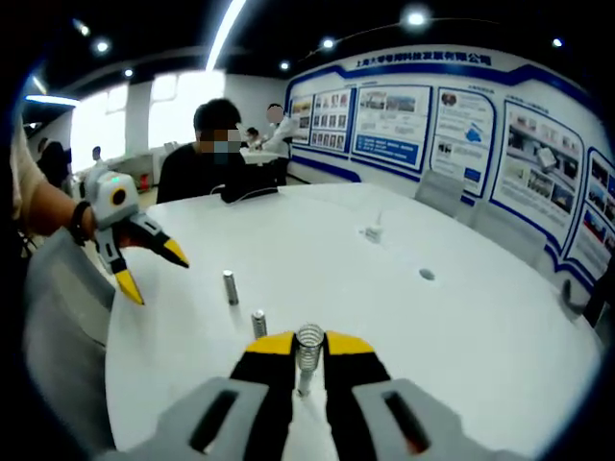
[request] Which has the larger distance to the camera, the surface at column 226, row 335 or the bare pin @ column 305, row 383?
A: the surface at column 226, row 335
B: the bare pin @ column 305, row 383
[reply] A
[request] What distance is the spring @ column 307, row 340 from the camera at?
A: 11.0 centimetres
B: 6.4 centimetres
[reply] A
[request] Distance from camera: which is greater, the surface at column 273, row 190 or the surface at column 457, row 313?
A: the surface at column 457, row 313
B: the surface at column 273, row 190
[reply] B
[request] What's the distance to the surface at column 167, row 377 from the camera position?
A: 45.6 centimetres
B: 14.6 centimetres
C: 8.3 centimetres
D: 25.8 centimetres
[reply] B
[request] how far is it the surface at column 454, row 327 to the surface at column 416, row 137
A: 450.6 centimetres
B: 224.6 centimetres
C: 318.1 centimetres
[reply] B
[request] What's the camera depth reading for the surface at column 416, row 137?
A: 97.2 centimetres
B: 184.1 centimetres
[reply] B
